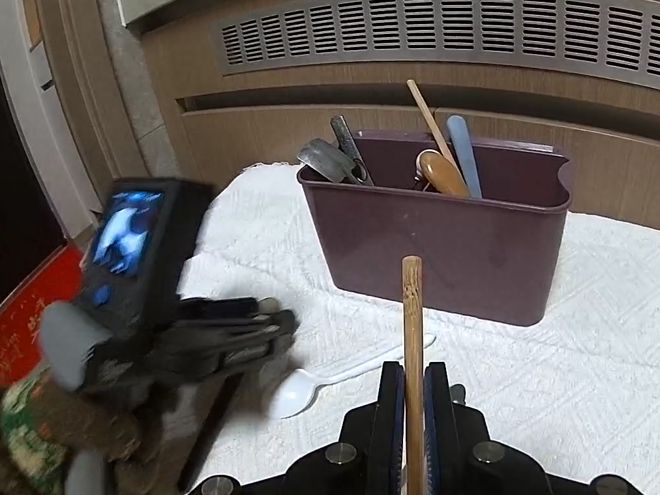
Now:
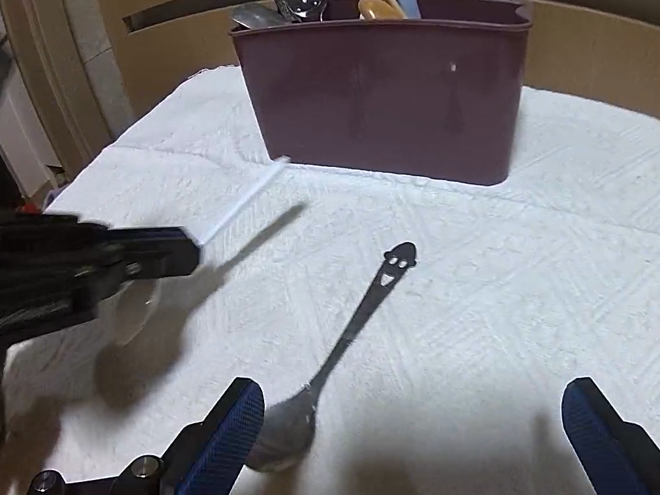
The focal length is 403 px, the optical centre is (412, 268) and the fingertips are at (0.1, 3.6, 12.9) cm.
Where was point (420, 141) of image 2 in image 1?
[471, 291]
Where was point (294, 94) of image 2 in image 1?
[360, 240]
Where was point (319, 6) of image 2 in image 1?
[379, 149]
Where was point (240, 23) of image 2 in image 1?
[309, 164]
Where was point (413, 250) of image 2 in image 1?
[463, 391]
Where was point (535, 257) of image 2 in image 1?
[561, 398]
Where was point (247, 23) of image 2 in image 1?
[315, 166]
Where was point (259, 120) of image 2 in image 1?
[327, 255]
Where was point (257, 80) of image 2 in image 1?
[326, 224]
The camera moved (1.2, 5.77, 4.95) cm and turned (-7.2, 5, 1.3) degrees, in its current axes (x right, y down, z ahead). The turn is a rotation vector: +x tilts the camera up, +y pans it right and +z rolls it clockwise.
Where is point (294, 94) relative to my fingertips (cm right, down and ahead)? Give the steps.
Match in image 1: (360, 240)
Lens distortion: too large to triangulate
Depth ≈ 23.3 cm
Right of the camera ≈ -7.6 cm
Down from the camera ≈ -11.2 cm
From the fingertips = (right, down, depth) − fingertips = (-7.6, -11.2, 23.3) − (0.1, 3.6, 12.9) = (-7.7, -14.8, 10.4) cm
Would the fingertips close on that exact spot? no
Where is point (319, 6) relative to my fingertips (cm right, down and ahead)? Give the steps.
Match in image 1: (379, 149)
Lens distortion: too large to triangulate
Depth ≈ 24.7 cm
Right of the camera ≈ -6.9 cm
Down from the camera ≈ -19.4 cm
From the fingertips = (right, down, depth) − fingertips = (-6.9, -19.4, 24.7) − (0.1, 3.6, 12.9) = (-7.0, -23.0, 11.8) cm
Would the fingertips close on that exact spot? no
